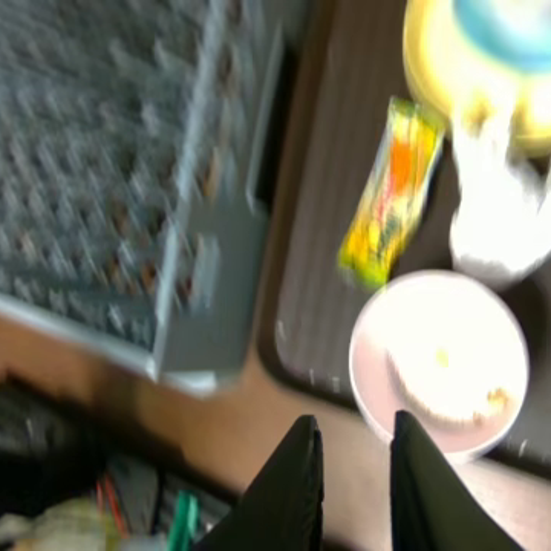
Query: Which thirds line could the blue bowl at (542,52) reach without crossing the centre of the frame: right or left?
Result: Right
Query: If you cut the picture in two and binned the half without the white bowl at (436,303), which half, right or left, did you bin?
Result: Left
